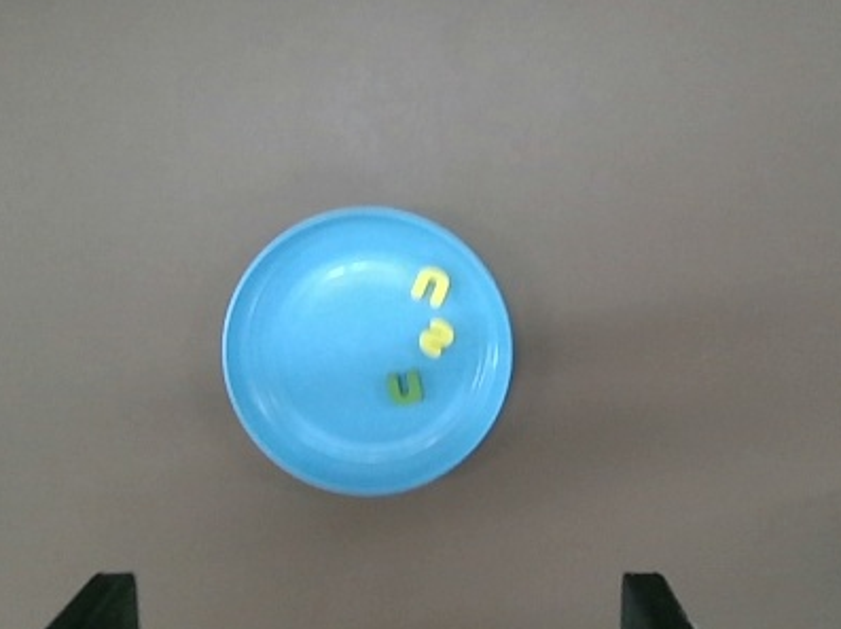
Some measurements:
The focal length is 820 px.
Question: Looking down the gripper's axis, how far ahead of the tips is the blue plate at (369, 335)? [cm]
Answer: 41.5 cm.

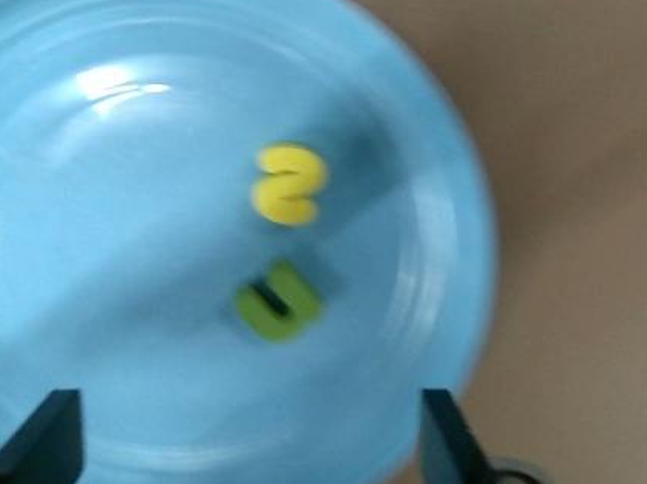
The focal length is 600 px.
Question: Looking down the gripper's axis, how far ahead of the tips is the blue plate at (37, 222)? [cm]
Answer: 2.6 cm.

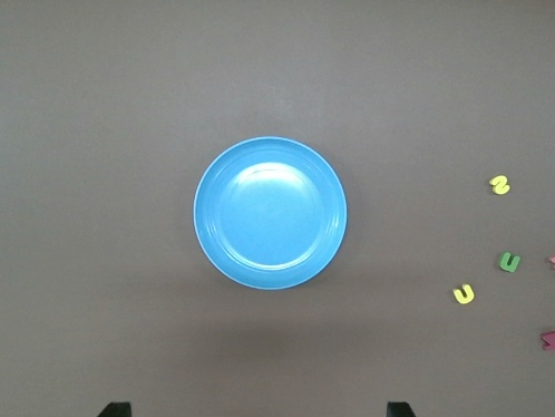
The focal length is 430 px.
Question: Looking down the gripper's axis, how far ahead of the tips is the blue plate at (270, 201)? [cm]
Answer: 41.8 cm.

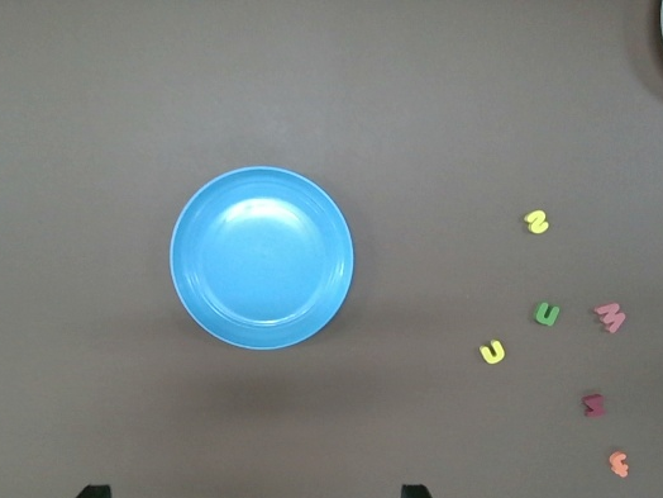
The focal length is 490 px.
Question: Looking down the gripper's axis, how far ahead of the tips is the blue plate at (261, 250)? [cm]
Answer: 39.1 cm.

